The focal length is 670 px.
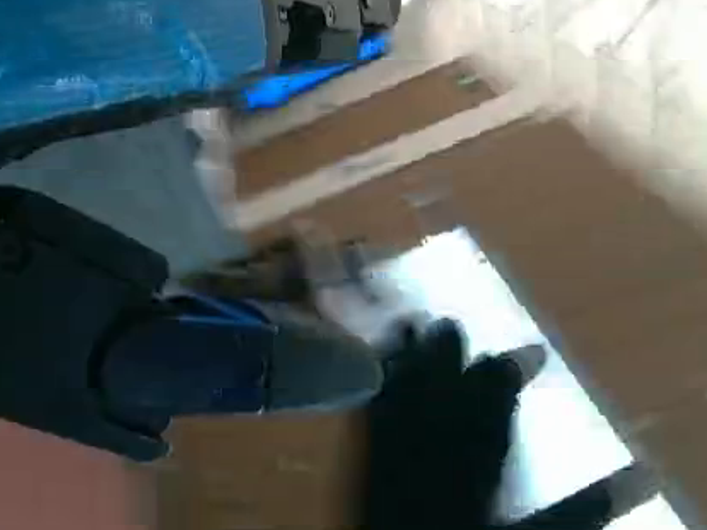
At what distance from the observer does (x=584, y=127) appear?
10.951 ft

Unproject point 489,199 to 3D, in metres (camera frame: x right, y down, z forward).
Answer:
(0.607, -0.301, 3.097)

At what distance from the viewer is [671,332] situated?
248.8 centimetres

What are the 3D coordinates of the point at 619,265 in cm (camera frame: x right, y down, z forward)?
(102.9, -0.1, 272.4)

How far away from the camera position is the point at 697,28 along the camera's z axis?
2842 millimetres

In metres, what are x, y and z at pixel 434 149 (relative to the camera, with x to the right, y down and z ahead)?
(0.399, -0.579, 3.384)

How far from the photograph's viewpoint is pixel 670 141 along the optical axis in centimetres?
320.4

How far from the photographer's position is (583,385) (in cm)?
239.8

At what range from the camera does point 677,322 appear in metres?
2.518

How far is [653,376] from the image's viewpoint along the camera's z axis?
2.382m

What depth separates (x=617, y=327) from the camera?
2535 mm

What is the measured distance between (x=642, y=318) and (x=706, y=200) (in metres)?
0.701

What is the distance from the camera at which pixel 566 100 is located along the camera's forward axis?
3491 mm

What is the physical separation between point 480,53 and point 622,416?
7.437 feet
